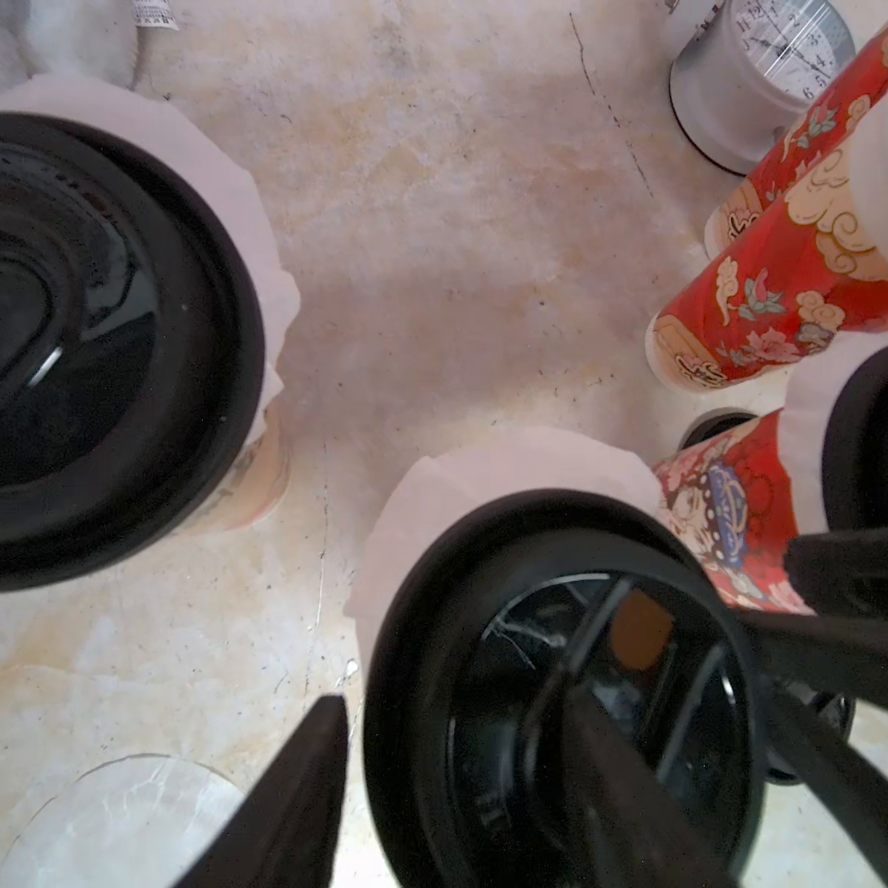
Q1. Which way should the camera turn, right or left, for the small clock at (755, 77) to still be visible after whatever is at the centre of the current view has left the frame? Answer in JSON.
A1. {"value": "right"}

Q2. If the camera focused exactly on the small clock at (755, 77), would the red cup at (725, 499) be blurred because it lies in front of the focus or behind the focus? Answer in JSON.
A2. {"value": "in front of the focus"}

Q3. If the photo were rotated a quarter turn counterclockwise, would the small clock at (755, 77) end up nearer the bottom or top? Answer in JSON.
A3. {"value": "top"}

Q4. With depth measured from the camera, does `depth(the small clock at (755, 77)) < depth(the red cup at (725, 499))` hold? Answer in JSON.
A4. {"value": "no"}

Q5. With the gripper at the image centre, which of its sides is more likely to bump the red cup at (725, 499), left or right? Answer in JSON.
A5. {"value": "right"}

